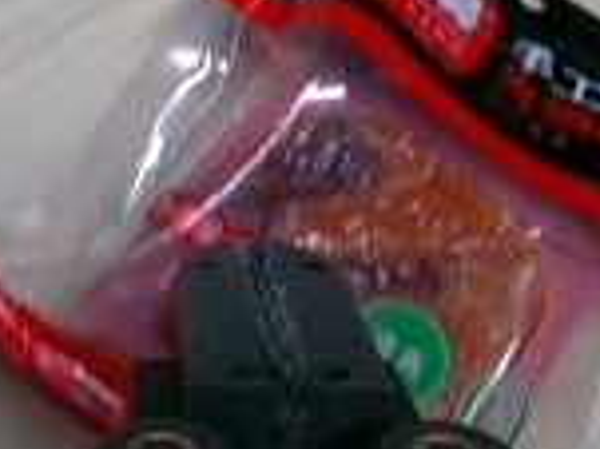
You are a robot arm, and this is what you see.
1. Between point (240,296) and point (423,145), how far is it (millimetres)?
79 millimeters.
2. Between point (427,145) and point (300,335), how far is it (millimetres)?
85 millimeters.
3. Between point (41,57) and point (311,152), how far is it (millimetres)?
60 millimeters.
